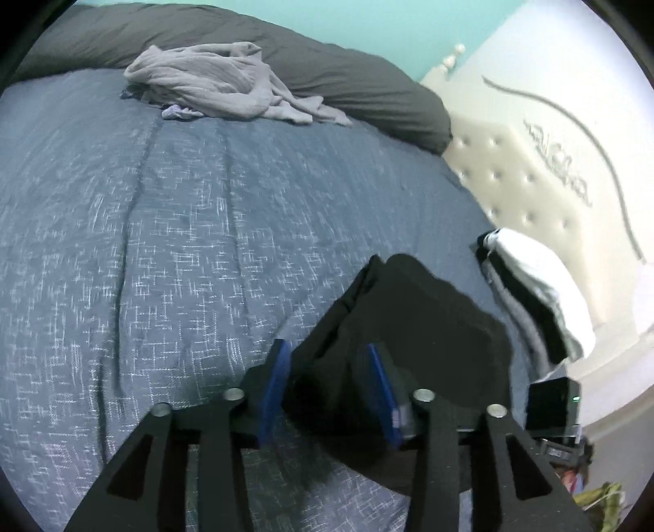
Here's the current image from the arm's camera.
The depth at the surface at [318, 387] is 18 cm.
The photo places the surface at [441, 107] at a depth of 76 cm.
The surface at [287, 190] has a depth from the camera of 32 cm.
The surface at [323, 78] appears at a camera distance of 53 cm.
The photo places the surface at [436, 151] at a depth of 85 cm.
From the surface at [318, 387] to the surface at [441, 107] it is 106 cm.
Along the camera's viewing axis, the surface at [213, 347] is 17 cm out.
